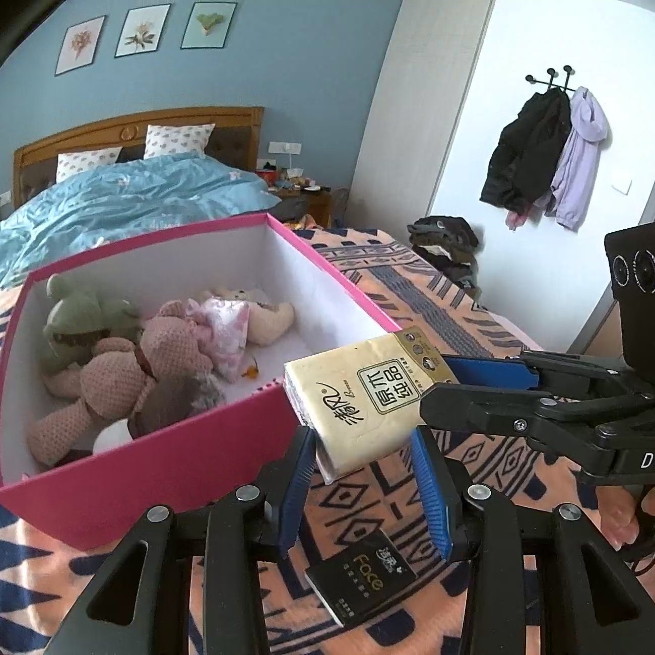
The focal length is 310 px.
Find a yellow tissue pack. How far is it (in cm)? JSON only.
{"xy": [368, 397], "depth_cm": 12.8}
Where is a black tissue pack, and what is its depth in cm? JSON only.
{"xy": [357, 579], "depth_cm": 16.3}
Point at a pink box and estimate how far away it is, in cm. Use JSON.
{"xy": [127, 474], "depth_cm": 11.5}
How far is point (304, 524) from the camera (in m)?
0.201
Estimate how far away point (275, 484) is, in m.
0.081
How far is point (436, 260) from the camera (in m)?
1.554
